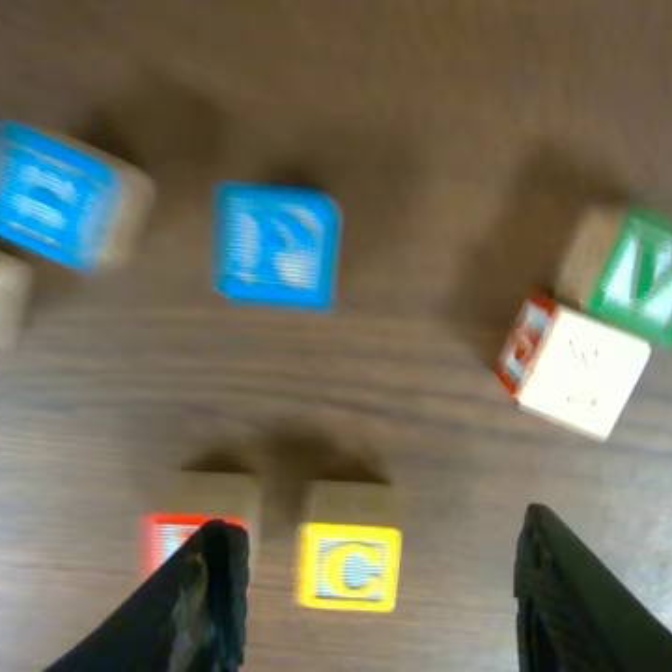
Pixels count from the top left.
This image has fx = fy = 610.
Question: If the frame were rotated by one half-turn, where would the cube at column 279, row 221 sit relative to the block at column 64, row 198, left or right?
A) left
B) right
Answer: A)

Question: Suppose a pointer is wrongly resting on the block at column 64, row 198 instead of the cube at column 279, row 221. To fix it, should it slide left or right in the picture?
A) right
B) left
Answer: A)

